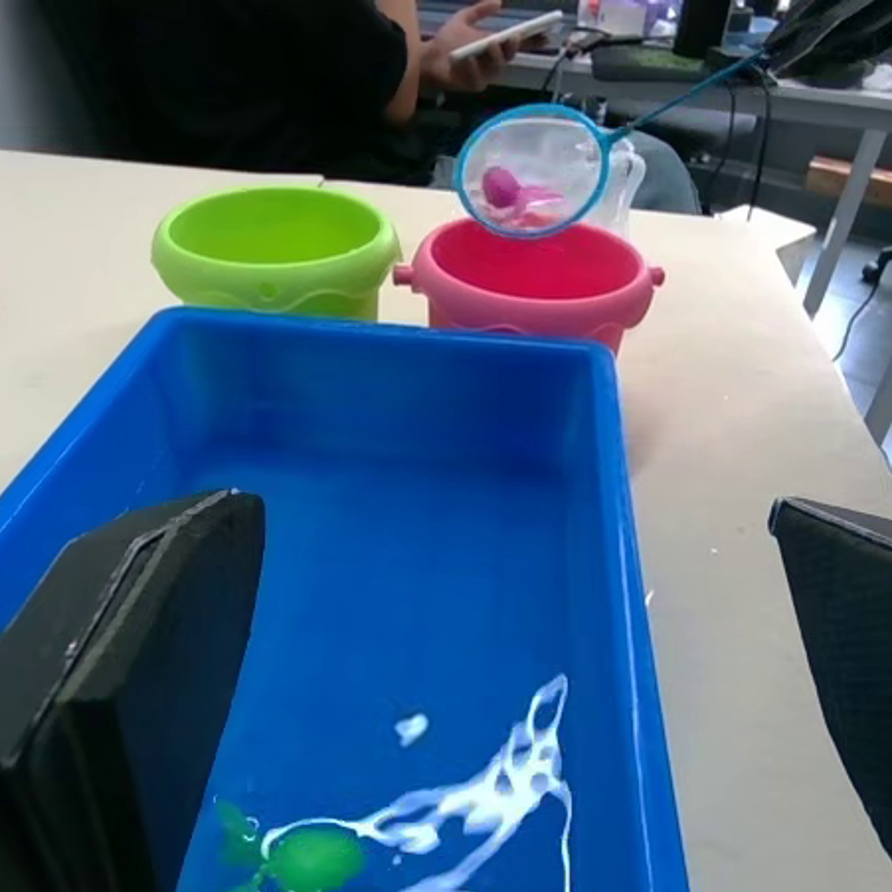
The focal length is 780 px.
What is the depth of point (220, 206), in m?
0.435
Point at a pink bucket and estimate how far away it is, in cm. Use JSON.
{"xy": [576, 281], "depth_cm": 42.1}
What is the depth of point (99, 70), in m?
0.935
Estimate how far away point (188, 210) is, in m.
0.411
